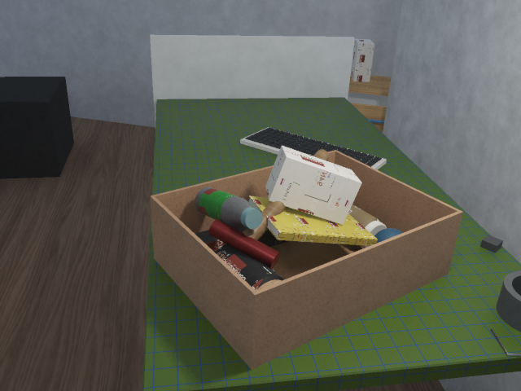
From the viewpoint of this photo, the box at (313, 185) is 82.0cm away.
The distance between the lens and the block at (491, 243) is 94.3cm.
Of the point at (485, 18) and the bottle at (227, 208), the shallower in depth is the bottle at (227, 208).
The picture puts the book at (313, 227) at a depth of 80.8cm.
